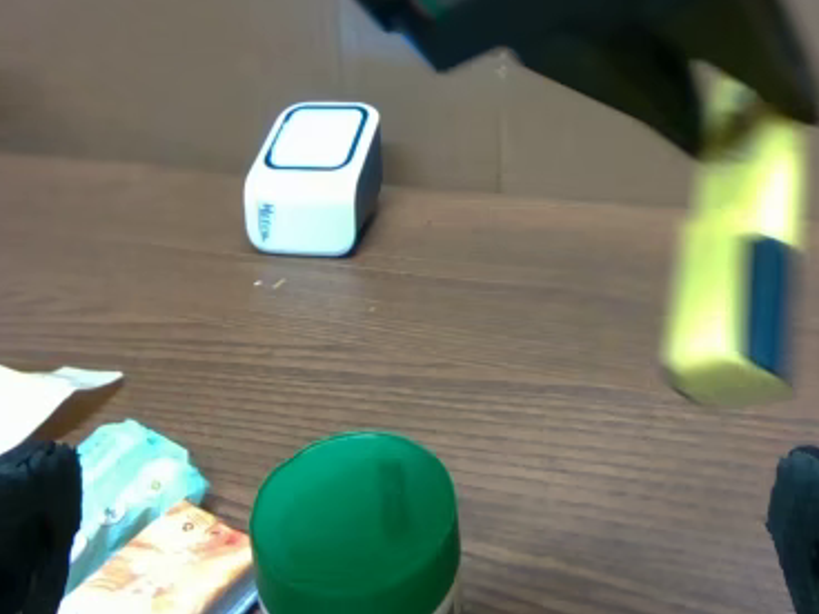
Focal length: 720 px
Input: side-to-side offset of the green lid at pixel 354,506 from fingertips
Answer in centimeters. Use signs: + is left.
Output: 2.4
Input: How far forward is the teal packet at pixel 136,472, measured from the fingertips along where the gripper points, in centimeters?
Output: 16.8
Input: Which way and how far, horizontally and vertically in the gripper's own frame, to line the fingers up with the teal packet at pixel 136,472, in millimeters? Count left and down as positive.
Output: 130, 164
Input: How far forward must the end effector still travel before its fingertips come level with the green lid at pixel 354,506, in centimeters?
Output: 9.7
